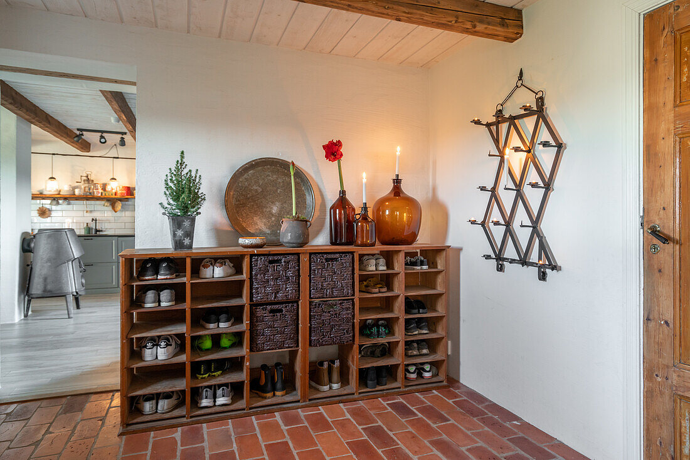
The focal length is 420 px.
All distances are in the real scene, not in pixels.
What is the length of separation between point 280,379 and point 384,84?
2.33 metres

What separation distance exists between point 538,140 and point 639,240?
784 mm

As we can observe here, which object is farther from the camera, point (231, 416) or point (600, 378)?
point (231, 416)

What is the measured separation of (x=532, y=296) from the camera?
2.45 m

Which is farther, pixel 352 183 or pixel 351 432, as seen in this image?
pixel 352 183

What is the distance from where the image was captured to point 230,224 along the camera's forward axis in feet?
9.62

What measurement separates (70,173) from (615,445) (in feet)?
27.0

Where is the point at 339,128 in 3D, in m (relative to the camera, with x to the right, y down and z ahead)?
(-0.04, -0.78, 3.22)

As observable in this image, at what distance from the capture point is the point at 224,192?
2.94m

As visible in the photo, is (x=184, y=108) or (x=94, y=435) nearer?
(x=94, y=435)

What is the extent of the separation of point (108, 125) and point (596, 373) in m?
6.15

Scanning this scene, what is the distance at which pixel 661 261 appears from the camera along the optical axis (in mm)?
1788

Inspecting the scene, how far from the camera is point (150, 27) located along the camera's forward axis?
109 inches

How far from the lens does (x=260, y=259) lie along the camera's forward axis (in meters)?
2.61

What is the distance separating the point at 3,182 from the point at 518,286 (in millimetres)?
5693

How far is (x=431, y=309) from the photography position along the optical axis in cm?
318

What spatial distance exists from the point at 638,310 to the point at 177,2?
2873mm

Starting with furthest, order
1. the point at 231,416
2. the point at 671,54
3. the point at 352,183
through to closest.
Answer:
the point at 352,183
the point at 231,416
the point at 671,54

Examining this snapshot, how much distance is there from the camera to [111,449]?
7.11ft

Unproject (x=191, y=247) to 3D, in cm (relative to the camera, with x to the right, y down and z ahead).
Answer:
(-95, 11, 261)

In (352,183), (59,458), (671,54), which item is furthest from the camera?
(352,183)

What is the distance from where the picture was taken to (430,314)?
3.01 metres

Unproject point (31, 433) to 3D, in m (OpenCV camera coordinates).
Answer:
(-1.70, 1.11, 2.30)
